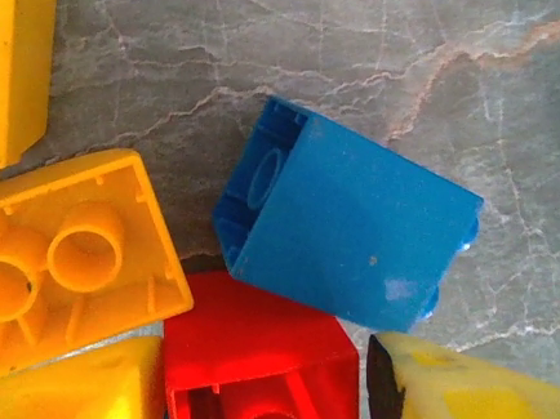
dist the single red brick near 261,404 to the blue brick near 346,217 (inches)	1.3
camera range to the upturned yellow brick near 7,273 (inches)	3.6
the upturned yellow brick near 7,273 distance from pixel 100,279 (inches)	0.7
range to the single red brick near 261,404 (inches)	3.3
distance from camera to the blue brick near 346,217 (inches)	3.5
